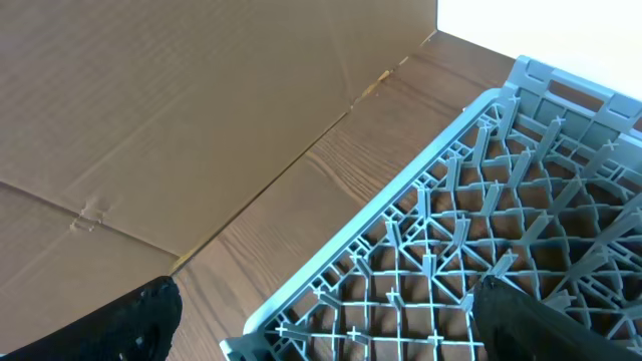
What side-to-side motion aligns the claw with the cardboard sheet at (151, 121), in mm? Answer in a sentence.
Answer:
It comes to 186 millimetres to the left.
I want to know the distance between the gripper fingertips and the dish rack at (483, 241). Report lengths in mm. Tell me briefly.
Answer:
About 357 millimetres.
how far ahead of the gripper tips is the cardboard sheet at (151, 121) along its axis
Report lengths in mm. Tell me briefly.
Answer:
About 272 millimetres, forward only.
